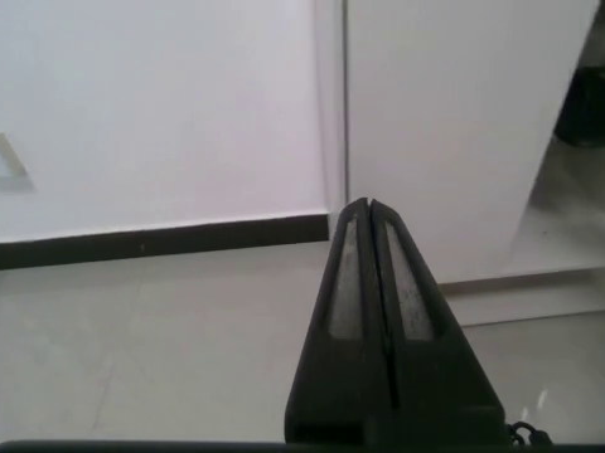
- 3D dist the point at x=498, y=227 to the point at x=25, y=352: 27.7 inches
- spatial distance the point at x=127, y=29 to the point at x=83, y=95: 4.5 inches
- the point at x=25, y=352 depth estimate: 25.3 inches
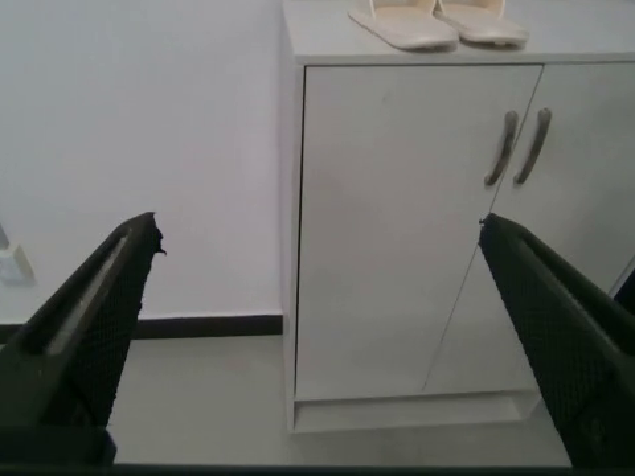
- 3D dist the point at x=221, y=29 to the point at x=451, y=312: 19.5 inches
- spatial distance the point at x=132, y=173 to the point at x=234, y=72: 9.0 inches
- the point at x=234, y=72 depth estimate: 23.4 inches
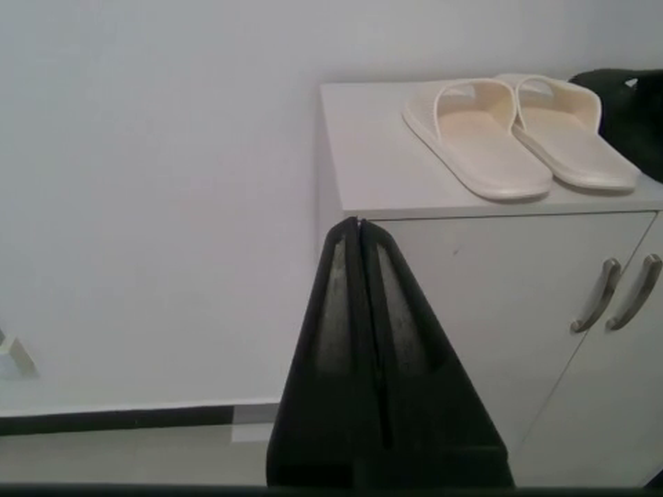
- 3D dist the point at x=195, y=53 to the point at x=652, y=153: 16.4 inches
- spatial distance the point at x=493, y=82 to the point at x=268, y=297: 16.7 inches
- the point at x=268, y=297 depth estimate: 25.8 inches
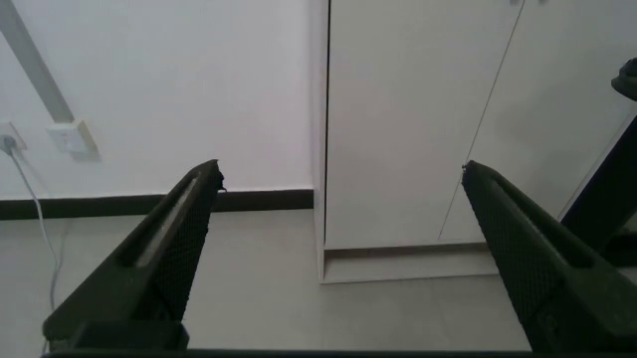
- 3D dist the point at x=101, y=199 to the point at x=398, y=257: 27.3 inches
- spatial distance the point at x=354, y=188 to the point at x=386, y=302: 11.3 inches
- the point at x=386, y=302 depth estimate: 25.5 inches
